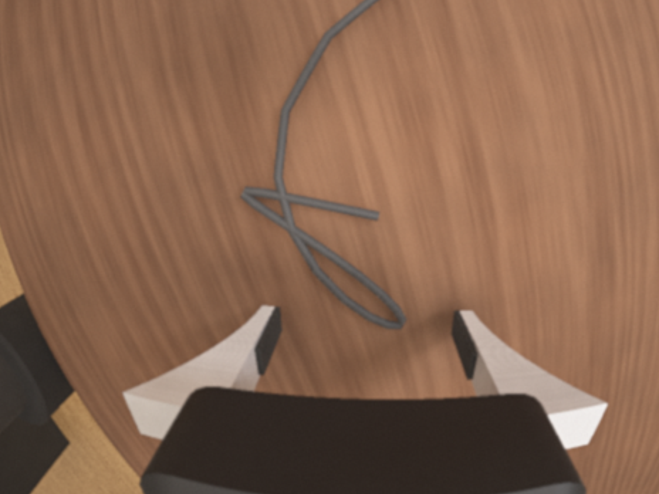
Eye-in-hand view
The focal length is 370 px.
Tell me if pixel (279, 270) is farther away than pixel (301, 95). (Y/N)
Y
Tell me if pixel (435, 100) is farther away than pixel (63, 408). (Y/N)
N
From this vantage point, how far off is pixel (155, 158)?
approx. 5.7 in
